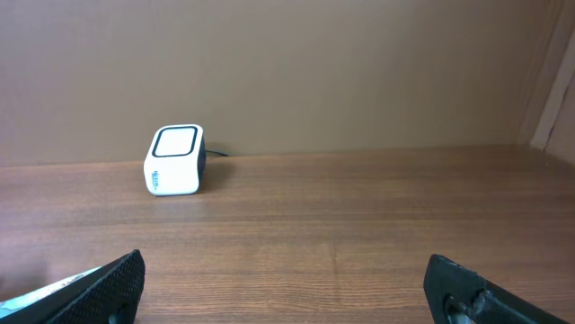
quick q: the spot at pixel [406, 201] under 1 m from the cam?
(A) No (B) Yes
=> (B)
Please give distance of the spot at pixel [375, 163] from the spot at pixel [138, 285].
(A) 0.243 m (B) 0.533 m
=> (B)
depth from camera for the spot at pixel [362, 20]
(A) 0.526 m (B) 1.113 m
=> (A)
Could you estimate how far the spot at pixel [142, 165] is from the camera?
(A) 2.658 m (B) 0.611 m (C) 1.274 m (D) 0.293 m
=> (B)
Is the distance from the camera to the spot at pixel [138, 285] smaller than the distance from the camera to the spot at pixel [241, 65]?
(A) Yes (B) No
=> (A)
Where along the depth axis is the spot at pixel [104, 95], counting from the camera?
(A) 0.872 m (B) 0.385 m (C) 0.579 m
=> (C)
